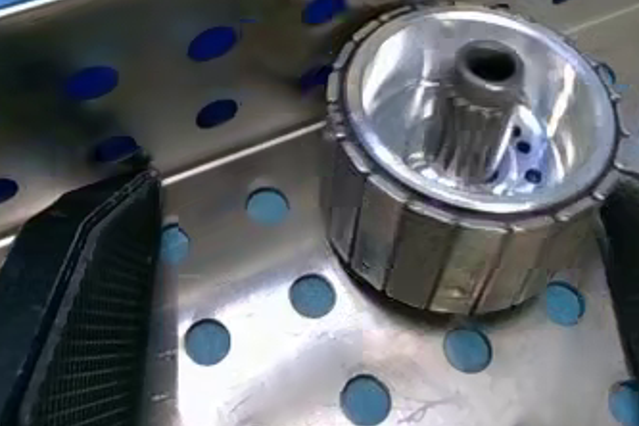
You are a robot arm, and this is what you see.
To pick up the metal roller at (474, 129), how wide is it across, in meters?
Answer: 0.033 meters
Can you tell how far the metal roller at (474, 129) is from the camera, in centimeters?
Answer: 8.8 centimeters
